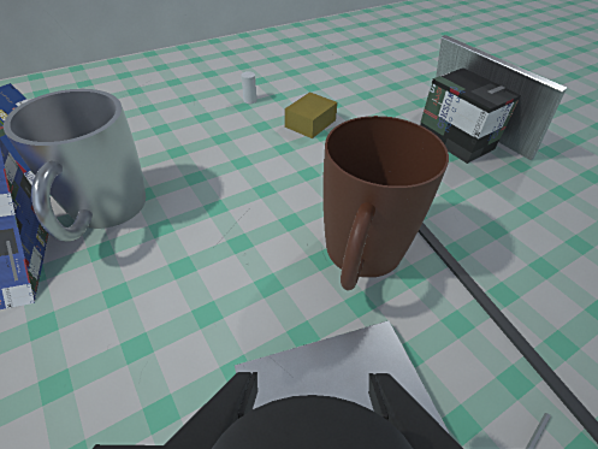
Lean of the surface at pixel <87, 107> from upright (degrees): 1°
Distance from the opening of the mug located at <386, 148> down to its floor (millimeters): 91 mm
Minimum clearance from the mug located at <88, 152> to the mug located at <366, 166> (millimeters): 153 mm
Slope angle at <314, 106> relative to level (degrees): 0°
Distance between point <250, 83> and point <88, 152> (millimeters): 238 mm
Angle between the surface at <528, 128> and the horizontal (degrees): 77°
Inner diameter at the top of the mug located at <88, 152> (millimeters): 70 mm
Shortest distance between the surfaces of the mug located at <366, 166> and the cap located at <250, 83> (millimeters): 221 mm
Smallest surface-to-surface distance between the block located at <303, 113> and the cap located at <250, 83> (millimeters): 62 mm
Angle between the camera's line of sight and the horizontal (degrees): 45°
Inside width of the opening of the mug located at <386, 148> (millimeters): 76 mm
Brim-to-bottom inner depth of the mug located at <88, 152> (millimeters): 82 mm
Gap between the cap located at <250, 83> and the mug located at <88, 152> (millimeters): 175 mm
